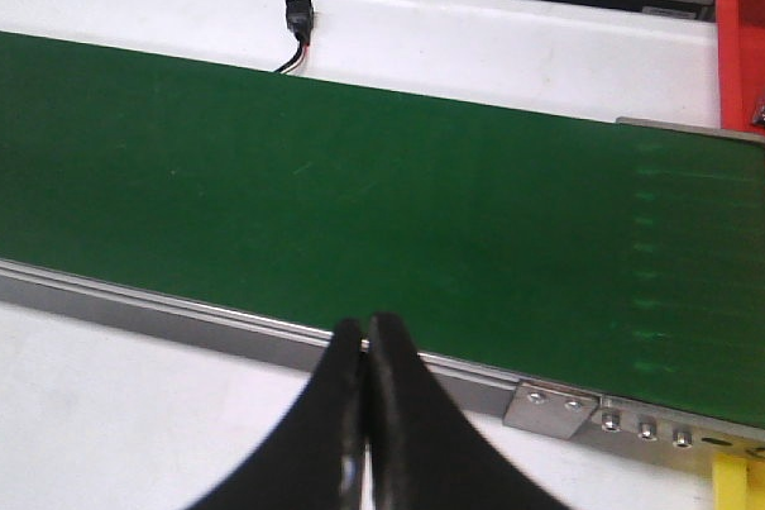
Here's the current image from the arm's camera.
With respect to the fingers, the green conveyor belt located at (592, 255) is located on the right.
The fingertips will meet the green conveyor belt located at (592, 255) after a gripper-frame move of 103 mm right, 59 mm down and 170 mm forward.
